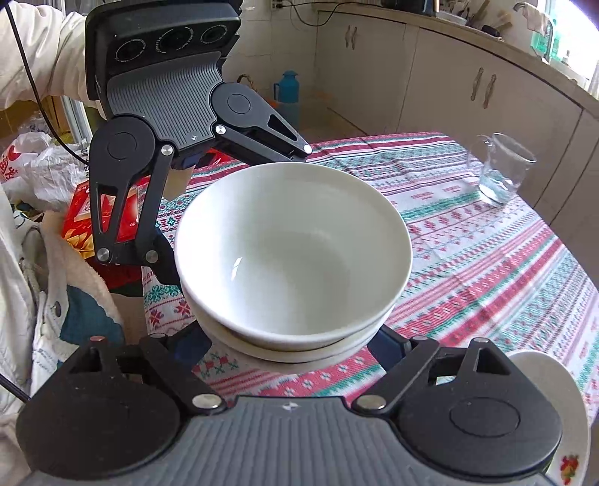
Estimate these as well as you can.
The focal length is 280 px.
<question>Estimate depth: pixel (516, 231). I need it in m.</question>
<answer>0.305 metres</answer>
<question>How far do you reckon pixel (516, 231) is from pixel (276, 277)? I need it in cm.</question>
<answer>37.5 centimetres</answer>
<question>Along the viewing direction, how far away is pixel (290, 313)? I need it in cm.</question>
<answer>13.3 centimetres</answer>
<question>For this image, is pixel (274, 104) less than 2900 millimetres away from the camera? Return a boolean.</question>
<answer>true</answer>
